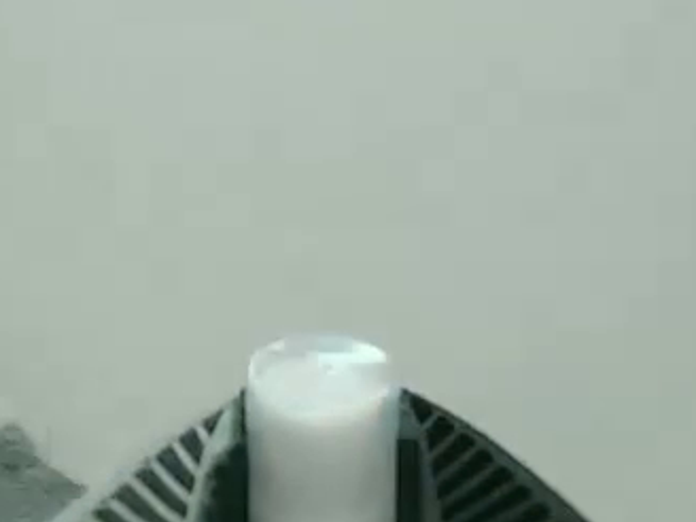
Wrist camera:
how far away is the surface at 47,310 from the camera in this shot
Give it in centimetres.
56.6
If I'm looking through this camera, how far away is the surface at 484,60, in centimetres?
51.1
If you stretched a string from the surface at 595,310 straight to the surface at 652,467, how long would it be, in centimetres?
9.2
Let me know the depth of the surface at 601,355. Give it in centimetres.
51.6
How far is the surface at 484,60 away from the surface at 648,416, in centimetres?
21.3
Give the depth of the surface at 648,416 relative to the camera. Give it in centimetres.
51.5
Let me check the distance from the surface at 149,134 to the surface at 47,310. Give it in centimetres.
12.0
